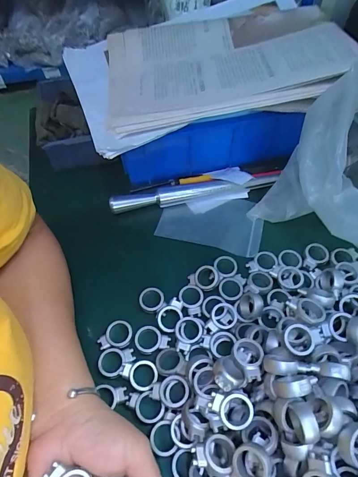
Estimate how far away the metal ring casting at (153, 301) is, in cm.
33.9
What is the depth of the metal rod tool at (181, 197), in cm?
41.4
